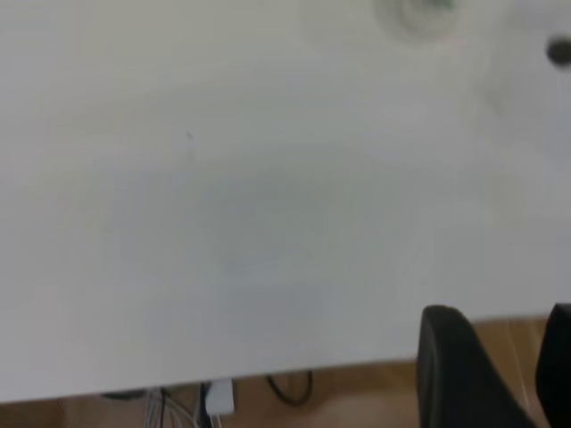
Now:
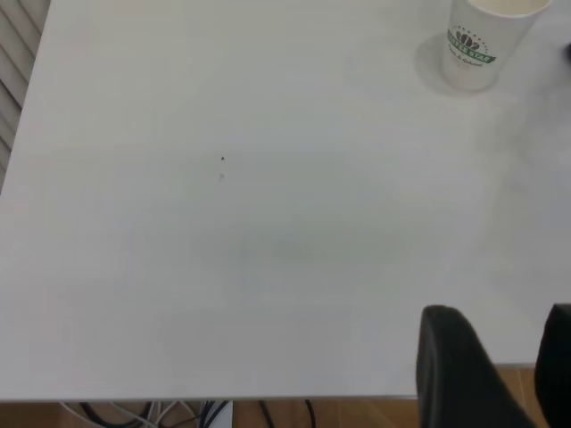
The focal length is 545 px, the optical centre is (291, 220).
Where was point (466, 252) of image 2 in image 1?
[436, 206]
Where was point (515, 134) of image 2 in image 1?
[475, 77]
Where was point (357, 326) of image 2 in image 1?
[338, 294]
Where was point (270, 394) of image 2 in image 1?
[262, 371]
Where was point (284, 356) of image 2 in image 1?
[270, 332]
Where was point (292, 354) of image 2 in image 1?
[278, 329]
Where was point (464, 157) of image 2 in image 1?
[426, 108]
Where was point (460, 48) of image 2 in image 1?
out of view
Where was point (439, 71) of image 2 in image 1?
[393, 19]
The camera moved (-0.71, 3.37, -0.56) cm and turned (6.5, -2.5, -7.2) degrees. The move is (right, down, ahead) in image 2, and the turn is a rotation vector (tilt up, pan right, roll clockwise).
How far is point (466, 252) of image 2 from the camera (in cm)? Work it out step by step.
In image 1: (436, 206)
Lens distortion: small
With the camera's turn undone = (436, 206) rotated by (-6.5, 2.5, 7.2) degrees = (459, 288)
Disparity in y = 288 - 252 = 36 px
Pixels from centre = 288 - 220 = 68 px
Depth = (focal length * move down - pixels from centre * move ahead) / disparity = (545 * 3.37 - 68 * (-0.56)) / 36 = (1836.65 - (-38.08)) / 36 = 1874.73 / 36 = 52.1 cm
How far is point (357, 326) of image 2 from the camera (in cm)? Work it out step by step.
In image 1: (338, 294)
Lens distortion: small
With the camera's turn undone = (338, 294) rotated by (-6.5, 2.5, 7.2) degrees = (349, 366)
Disparity in y = 366 - 326 = 40 px
Pixels from centre = 366 - 220 = 146 px
Depth = (focal length * move down - pixels from centre * move ahead) / disparity = (545 * 3.37 - 146 * (-0.56)) / 40 = (1836.65 - (-81.76)) / 40 = 1918.41 / 40 = 48.0 cm
